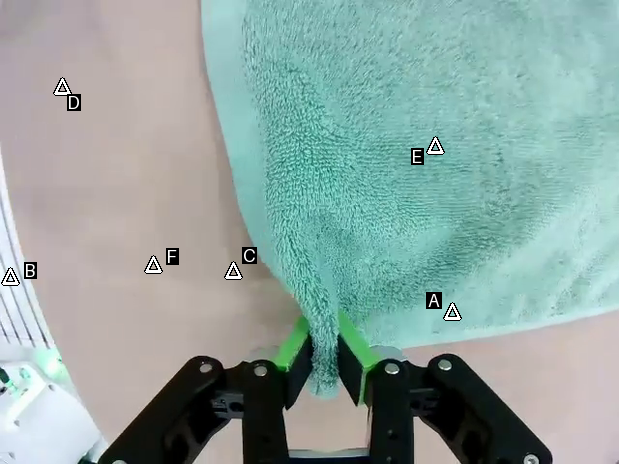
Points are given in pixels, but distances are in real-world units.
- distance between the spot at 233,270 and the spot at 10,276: 35.9 cm
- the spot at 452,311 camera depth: 16.4 cm
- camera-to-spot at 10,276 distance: 30.7 cm
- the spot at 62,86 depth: 12.5 cm
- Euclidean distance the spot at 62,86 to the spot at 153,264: 9.9 cm
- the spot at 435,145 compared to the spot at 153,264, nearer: the spot at 435,145
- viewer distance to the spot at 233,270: 15.7 cm
